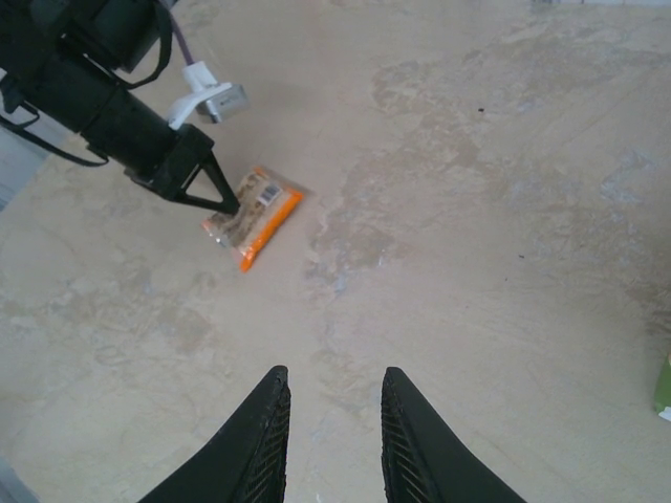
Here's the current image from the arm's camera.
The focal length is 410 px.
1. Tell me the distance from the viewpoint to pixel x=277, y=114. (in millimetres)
517 mm
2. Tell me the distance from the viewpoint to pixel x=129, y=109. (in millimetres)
344 mm
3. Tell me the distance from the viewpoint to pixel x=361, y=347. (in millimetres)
356 mm
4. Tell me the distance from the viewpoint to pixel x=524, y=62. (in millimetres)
439 mm
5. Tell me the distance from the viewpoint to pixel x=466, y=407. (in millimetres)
312 mm
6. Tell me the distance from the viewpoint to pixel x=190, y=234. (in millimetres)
472 mm
